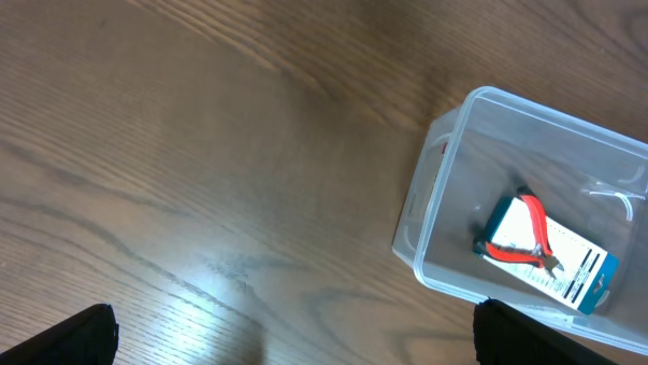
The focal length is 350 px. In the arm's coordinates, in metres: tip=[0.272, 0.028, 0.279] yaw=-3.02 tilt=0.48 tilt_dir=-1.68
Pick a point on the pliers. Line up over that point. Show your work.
Pliers: at (538, 257)
Spot straight below the gripper: (274, 227)
Offset right in the image ≈ 0.290 m
Offset up in the image ≈ -0.030 m
Image right, in the arm's axes = (cos(yaw), sin(yaw)) = (cos(-3.02), sin(-3.02)) = (-0.993, -0.121)
Image up, in the arm's axes = (-sin(yaw), cos(yaw)) = (0.121, -0.993)
Move = offset right × image right + offset up × image up = 0.290 × (-0.993, -0.121) + (-0.030) × (0.121, -0.993) = (-0.292, -0.005) m
New position = tip + move = (0.272, 0.028) + (-0.292, -0.005) = (-0.020, 0.023) m
Distance to move = √((-0.292)² + (-0.005)²) = 0.292 m
Lined up before the move (within 0.02 m)? 0.292 ≥ 0.02, so no
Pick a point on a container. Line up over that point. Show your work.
Container: at (503, 144)
Spot straight below the gripper: (274, 227)
Offset right in the image ≈ 0.267 m
Offset up in the image ≈ 0.097 m
Image right, in the arm's axes = (cos(yaw), sin(yaw)) = (cos(-3.02), sin(-3.02)) = (-0.993, -0.121)
Image up, in the arm's axes = (-sin(yaw), cos(yaw)) = (0.121, -0.993)
Move = offset right × image right + offset up × image up = 0.267 × (-0.993, -0.121) + 0.097 × (0.121, -0.993) = (-0.253, -0.129) m
New position = tip + move = (0.272, 0.028) + (-0.253, -0.129) = (0.019, -0.101) m
Distance to move = √((-0.253)² + (-0.129)²) = 0.284 m
Lined up before the move (within 0.02 m)? 0.284 ≥ 0.02, so no
